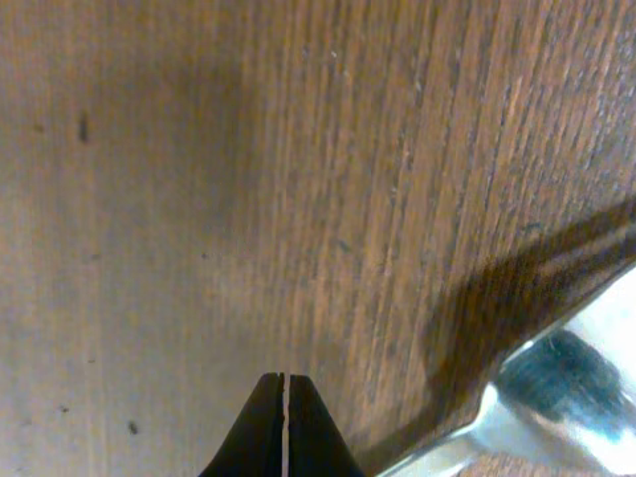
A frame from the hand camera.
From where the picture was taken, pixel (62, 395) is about 149mm away.
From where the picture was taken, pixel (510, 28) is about 80mm away.
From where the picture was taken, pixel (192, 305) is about 119mm away.
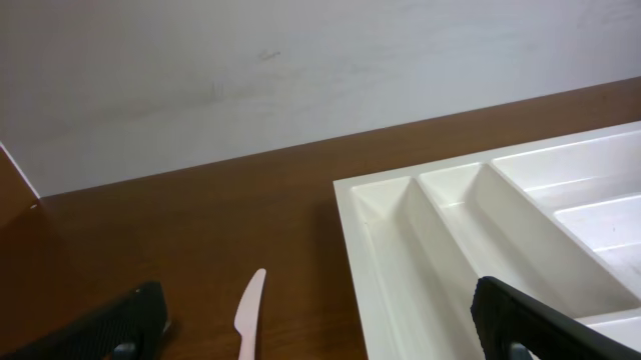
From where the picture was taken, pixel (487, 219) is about 357mm away.
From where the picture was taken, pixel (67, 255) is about 448mm away.
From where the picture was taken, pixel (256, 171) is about 564mm away.
